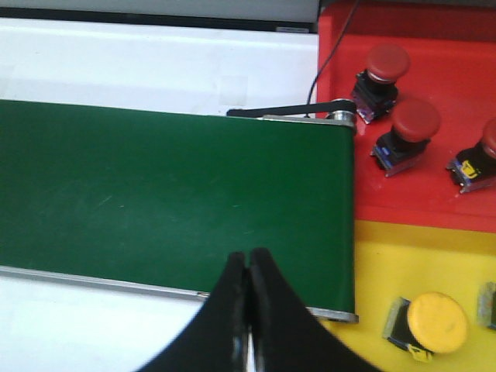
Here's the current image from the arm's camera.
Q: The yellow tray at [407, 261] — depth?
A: About 13.3 inches
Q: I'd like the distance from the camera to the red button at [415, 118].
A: About 12.2 inches
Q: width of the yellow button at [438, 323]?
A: About 1.5 inches
